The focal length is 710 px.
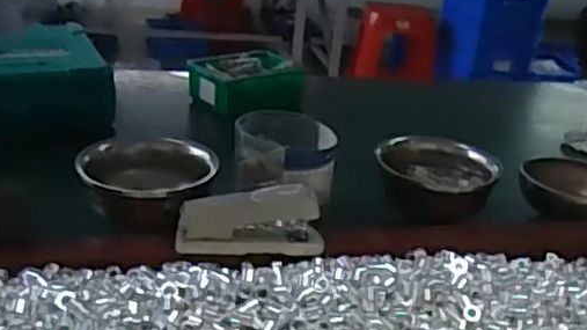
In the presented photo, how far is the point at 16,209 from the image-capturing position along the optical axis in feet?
1.977

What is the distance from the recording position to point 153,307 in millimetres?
470

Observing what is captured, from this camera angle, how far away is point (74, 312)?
452mm

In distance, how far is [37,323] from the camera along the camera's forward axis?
1.455 ft

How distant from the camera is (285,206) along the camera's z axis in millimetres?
602

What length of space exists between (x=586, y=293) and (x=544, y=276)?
0.036m

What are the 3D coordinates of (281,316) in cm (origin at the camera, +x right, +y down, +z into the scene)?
(-0.8, 10.4, 47.9)

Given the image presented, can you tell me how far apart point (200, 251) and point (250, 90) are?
1.345 ft

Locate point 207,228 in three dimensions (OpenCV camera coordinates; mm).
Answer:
(-73, 55, 602)

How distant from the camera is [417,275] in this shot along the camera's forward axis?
534 mm

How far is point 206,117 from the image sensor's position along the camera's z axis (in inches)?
39.25

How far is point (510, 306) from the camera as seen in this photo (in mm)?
548

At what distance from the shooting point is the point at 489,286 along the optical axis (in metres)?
0.557

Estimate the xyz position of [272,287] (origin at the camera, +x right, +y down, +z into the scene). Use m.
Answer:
(-0.015, 0.088, 0.499)

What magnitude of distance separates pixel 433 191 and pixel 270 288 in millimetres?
263
